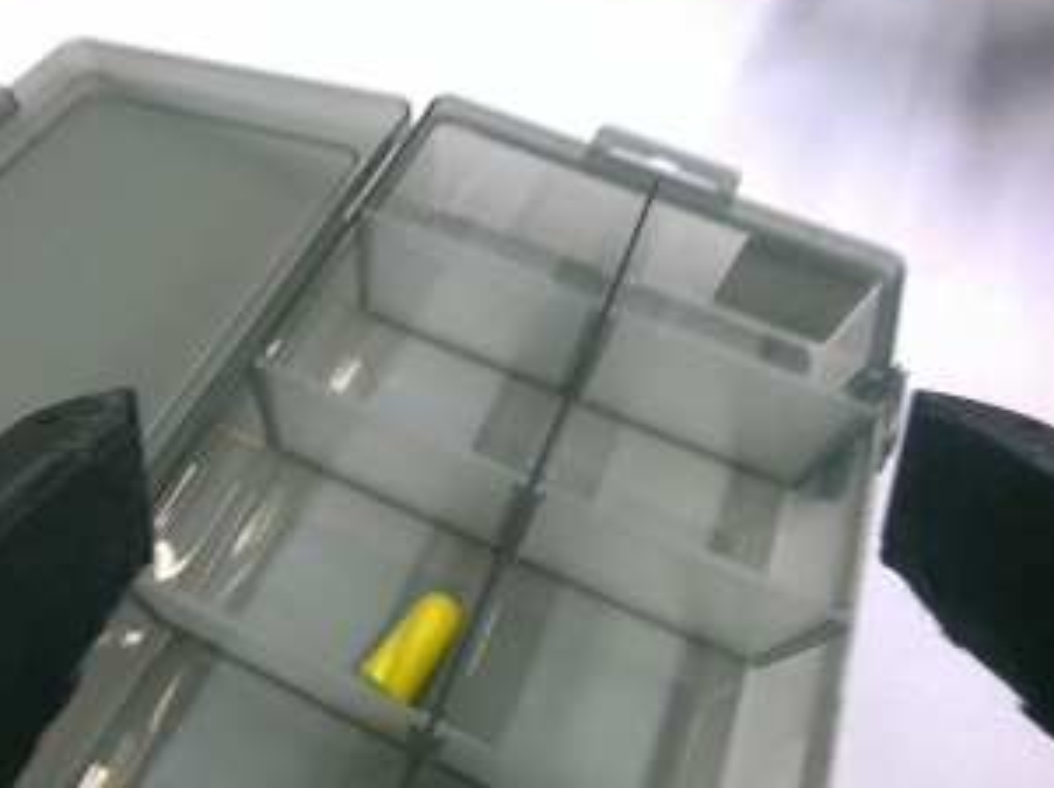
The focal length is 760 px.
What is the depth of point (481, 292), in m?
0.19
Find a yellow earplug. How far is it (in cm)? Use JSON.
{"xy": [411, 642], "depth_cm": 16.2}
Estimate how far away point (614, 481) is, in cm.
19.8
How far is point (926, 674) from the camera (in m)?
0.18
